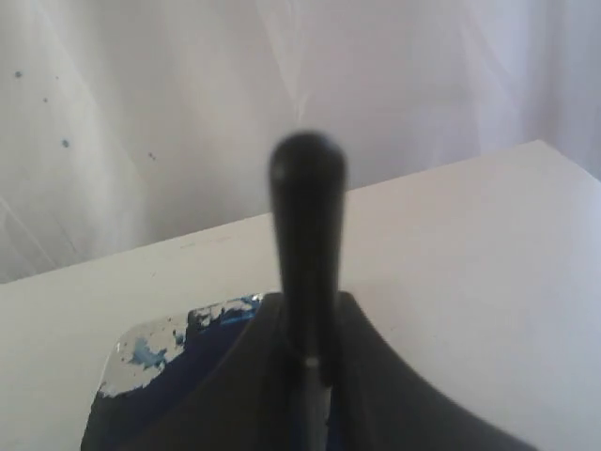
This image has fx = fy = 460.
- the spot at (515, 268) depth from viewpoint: 44 centimeters
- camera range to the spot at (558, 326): 38 centimeters
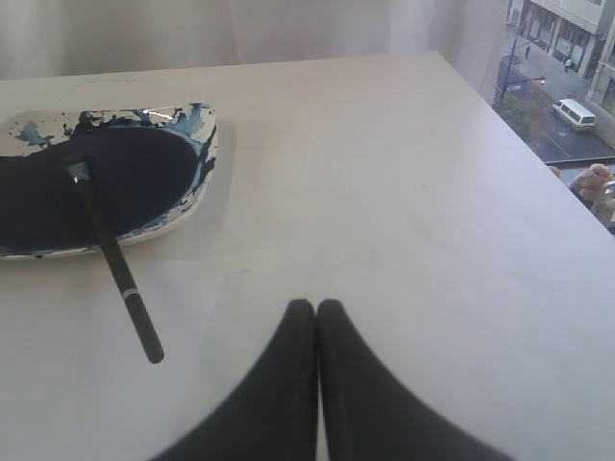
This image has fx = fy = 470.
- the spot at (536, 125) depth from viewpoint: 201 centimeters
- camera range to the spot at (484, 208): 40 centimeters
